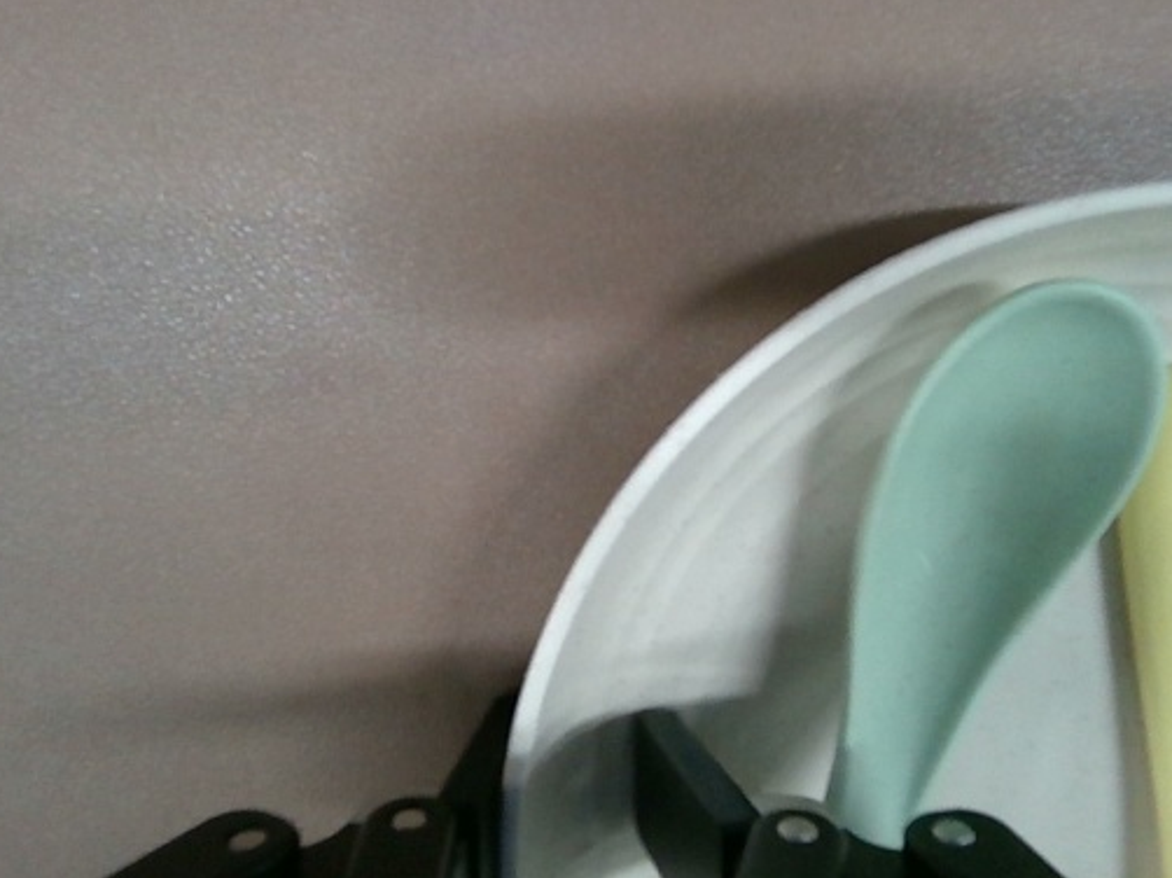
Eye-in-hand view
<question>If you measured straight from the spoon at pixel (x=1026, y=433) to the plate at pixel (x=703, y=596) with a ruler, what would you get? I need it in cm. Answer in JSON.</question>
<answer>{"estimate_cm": 5.3}</answer>
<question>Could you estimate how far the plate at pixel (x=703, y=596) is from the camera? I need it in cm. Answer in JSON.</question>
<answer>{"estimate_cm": 14.0}</answer>
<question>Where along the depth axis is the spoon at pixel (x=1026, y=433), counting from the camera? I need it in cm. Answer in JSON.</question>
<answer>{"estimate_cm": 12.9}</answer>
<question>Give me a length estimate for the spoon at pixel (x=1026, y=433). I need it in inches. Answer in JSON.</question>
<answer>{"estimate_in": 2.8}</answer>
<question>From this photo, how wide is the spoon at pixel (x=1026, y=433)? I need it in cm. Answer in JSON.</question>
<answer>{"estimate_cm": 3.0}</answer>
